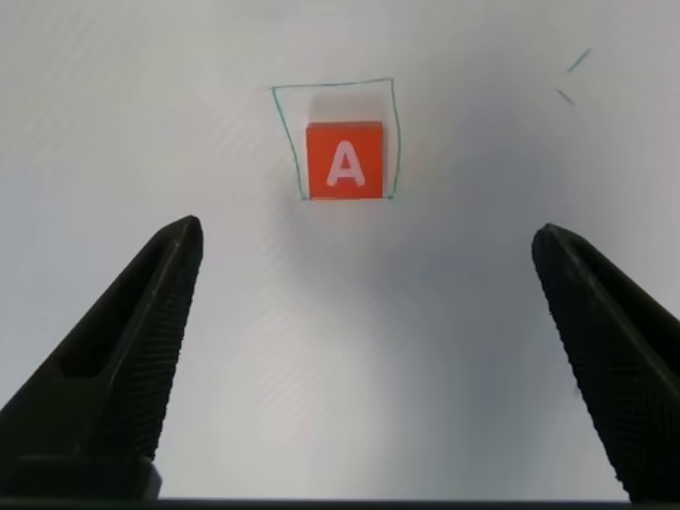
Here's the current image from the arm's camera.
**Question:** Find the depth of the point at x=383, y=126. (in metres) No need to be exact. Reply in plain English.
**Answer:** Seen from the camera, the point at x=383, y=126 lies at a depth of 0.18 meters.

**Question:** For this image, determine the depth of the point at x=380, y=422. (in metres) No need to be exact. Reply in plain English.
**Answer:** The image puts the point at x=380, y=422 at a depth of 0.25 meters.

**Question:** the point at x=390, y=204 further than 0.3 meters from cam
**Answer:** no

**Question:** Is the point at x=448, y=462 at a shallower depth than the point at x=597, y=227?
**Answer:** no

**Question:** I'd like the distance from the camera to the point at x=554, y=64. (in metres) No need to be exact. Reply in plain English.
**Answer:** The camera depth at the point at x=554, y=64 is 0.18 meters.

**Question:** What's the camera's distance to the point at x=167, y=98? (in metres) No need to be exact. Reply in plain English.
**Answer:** The camera's distance to the point at x=167, y=98 comes out to 0.19 meters.

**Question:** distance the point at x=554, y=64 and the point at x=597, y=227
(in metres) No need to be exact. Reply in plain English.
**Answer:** A straight line from the point at x=554, y=64 to the point at x=597, y=227 would be 0.07 meters long.

